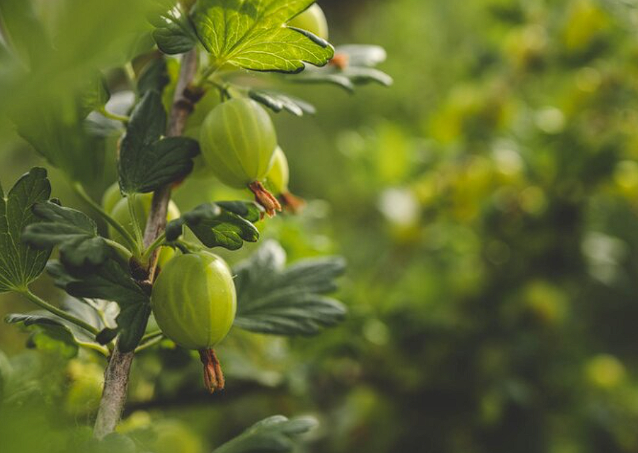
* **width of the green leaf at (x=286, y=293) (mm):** 26
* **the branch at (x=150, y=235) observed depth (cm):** 19
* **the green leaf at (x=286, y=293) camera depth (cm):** 22
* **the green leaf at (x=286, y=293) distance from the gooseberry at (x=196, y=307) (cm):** 5
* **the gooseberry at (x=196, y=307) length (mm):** 27
